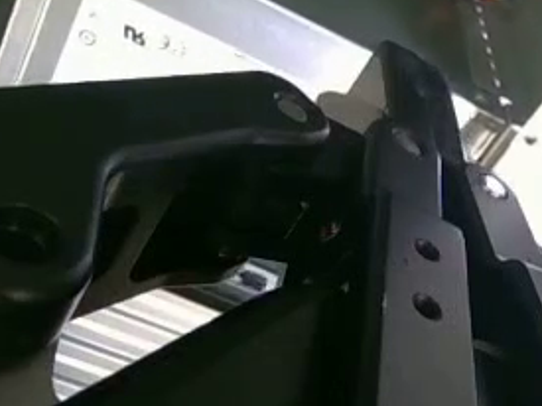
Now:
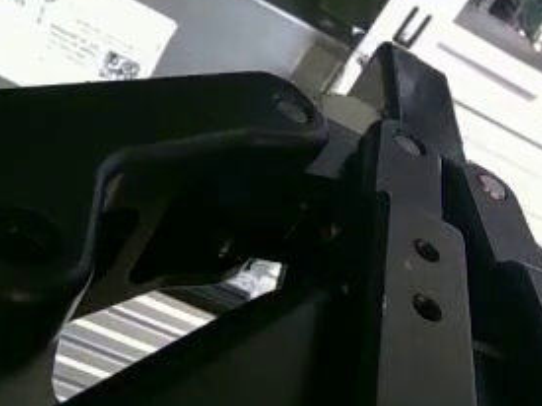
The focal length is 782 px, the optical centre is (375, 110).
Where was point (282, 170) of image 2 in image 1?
on the gripper
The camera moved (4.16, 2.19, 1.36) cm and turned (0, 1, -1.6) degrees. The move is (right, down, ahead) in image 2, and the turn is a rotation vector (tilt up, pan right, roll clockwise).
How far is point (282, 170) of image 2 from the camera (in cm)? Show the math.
Match in image 1: it moves with the camera, so can't triangulate
Estimated depth ≈ 10.7 cm
